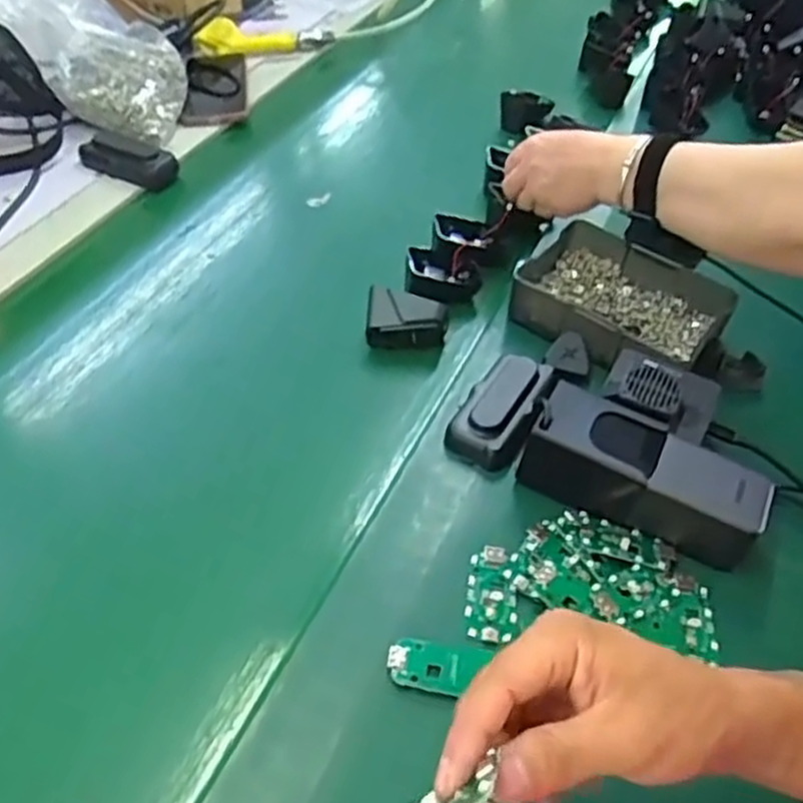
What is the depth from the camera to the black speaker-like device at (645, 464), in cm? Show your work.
Edges: (532, 429), (765, 528)
Physical span parallel to the image plane: about 17.2 cm
Span in pixels = sqrt((765 - 532)^2 + (528 - 429)^2) = 253 px
Focal length: about 790 px
Distance = focal length * physical span / span in pixels = 790 * 17.2 / 253 = 53.7 cm
